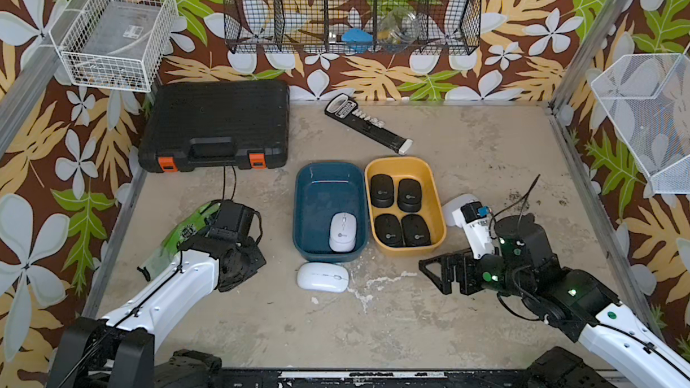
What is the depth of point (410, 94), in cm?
124.9
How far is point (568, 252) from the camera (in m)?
0.940
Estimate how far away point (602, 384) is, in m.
0.611
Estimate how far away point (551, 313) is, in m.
0.546
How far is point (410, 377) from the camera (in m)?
0.783
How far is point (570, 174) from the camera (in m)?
1.093
